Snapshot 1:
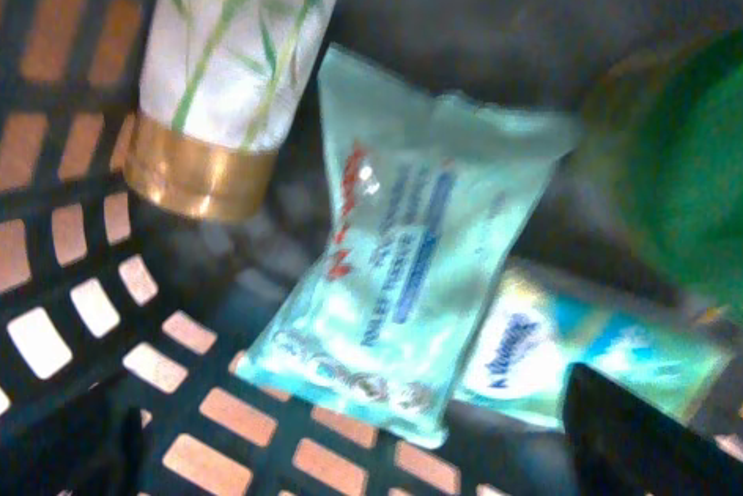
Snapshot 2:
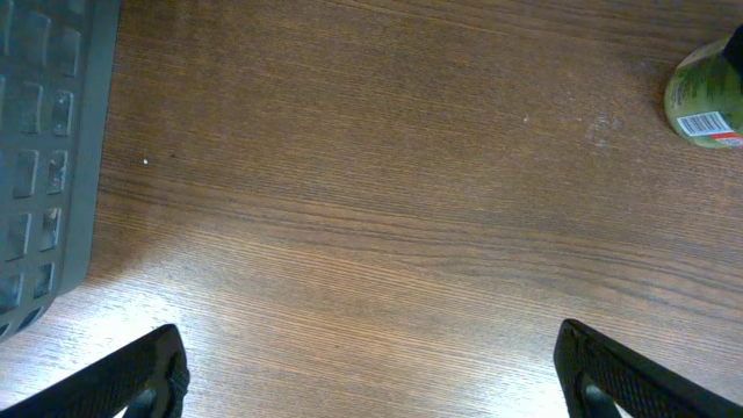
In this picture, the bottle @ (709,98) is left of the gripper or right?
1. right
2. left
1
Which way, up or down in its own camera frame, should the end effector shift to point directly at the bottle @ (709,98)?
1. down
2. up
2
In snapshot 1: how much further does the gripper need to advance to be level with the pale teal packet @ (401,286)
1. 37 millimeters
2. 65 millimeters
2
